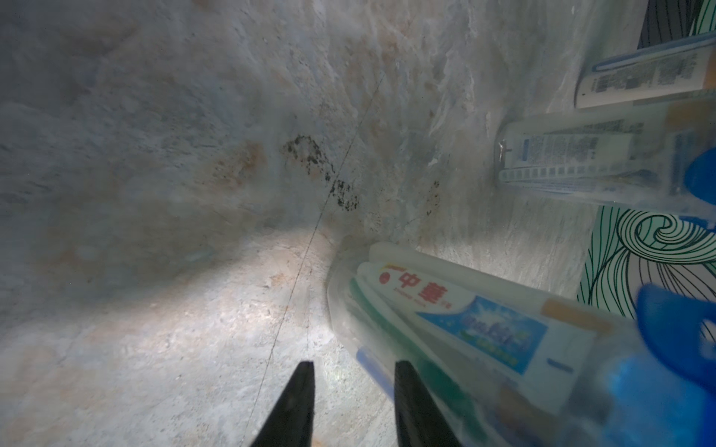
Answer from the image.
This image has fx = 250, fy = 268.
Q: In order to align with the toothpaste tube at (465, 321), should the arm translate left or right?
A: Right.
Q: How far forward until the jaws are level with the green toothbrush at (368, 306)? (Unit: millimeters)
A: Approximately 38 mm.
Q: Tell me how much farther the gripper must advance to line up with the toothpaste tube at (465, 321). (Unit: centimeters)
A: Approximately 1.2 cm.
